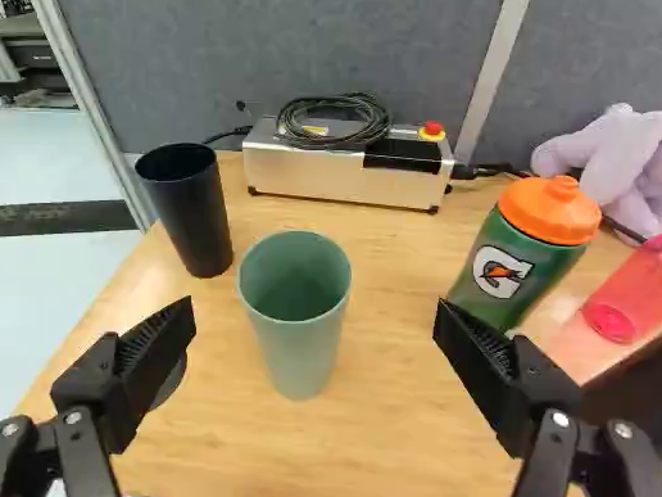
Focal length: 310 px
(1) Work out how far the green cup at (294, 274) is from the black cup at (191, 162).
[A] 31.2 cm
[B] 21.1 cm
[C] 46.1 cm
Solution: [B] 21.1 cm
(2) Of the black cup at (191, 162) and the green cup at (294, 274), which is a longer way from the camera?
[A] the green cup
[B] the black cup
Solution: [B] the black cup
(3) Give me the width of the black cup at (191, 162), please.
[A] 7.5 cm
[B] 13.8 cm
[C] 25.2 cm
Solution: [A] 7.5 cm
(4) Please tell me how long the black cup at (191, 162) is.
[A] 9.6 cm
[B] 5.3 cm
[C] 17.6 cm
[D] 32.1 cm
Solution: [C] 17.6 cm
